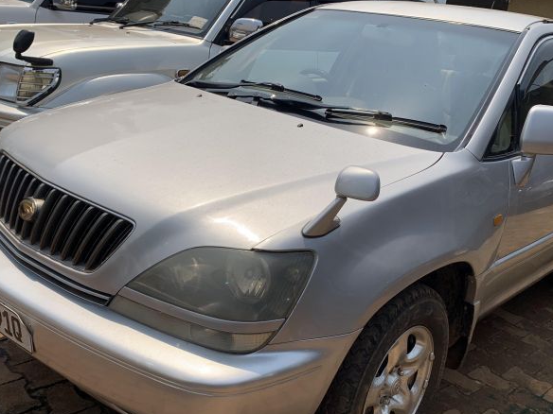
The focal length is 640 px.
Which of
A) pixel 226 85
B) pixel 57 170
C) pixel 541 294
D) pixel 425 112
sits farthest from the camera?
pixel 541 294

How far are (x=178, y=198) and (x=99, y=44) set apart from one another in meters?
3.13

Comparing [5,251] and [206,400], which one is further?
[5,251]

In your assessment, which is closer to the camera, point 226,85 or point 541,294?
point 226,85

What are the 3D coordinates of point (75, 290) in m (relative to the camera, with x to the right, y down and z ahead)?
(-0.66, 0.28, 2.13)

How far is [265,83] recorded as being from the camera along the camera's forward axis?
127 inches

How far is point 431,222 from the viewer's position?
2.33 m

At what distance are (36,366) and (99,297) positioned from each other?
3.63 ft

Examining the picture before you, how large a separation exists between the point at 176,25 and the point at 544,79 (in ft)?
11.1

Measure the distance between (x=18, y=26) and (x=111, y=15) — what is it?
1.01 metres

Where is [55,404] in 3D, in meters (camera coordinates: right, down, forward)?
(-0.93, 0.83, 2.71)

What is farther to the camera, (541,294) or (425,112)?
(541,294)

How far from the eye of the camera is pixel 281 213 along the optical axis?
2.05 metres

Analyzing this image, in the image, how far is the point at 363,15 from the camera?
11.5ft

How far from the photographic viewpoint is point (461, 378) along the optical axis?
3315 mm

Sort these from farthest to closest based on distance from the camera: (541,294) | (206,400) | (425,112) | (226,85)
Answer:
1. (541,294)
2. (226,85)
3. (425,112)
4. (206,400)

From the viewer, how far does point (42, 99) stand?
14.6 feet

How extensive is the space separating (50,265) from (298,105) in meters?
1.32

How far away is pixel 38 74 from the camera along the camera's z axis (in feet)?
14.7

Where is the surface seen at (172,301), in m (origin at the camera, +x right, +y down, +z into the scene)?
(-0.31, 0.28, 1.94)

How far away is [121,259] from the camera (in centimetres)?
203

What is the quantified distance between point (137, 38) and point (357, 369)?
385 cm

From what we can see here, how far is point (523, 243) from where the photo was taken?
3.03m
